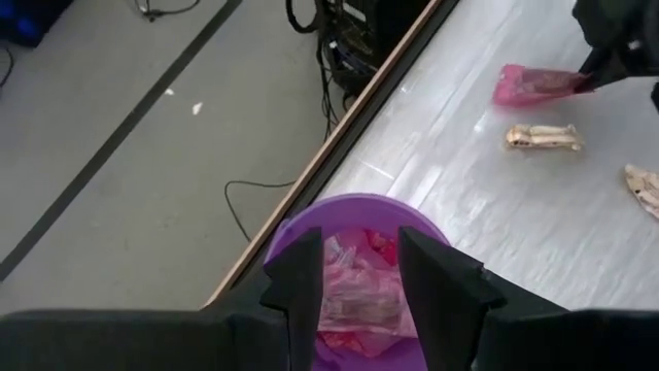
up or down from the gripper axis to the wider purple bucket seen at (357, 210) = Down
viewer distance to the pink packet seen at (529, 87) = 366 mm
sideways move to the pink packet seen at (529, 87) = Right by 207 mm
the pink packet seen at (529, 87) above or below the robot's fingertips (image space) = Above
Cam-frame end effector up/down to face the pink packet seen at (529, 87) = Up
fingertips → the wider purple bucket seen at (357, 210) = 164 mm
